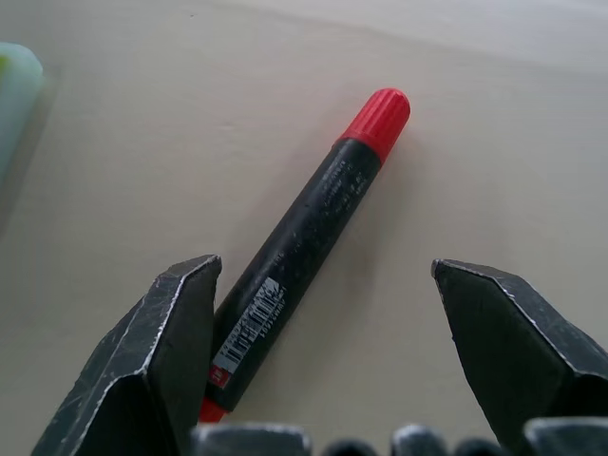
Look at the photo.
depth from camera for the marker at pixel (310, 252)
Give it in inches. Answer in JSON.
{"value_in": 4.6}

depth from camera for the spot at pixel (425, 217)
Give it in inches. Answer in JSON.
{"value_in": 5.5}

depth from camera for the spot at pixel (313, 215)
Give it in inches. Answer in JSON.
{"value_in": 4.7}

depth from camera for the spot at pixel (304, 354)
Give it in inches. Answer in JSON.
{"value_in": 4.7}

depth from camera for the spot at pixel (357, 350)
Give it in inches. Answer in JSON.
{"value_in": 4.6}

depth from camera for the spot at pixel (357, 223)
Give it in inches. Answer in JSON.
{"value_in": 5.4}

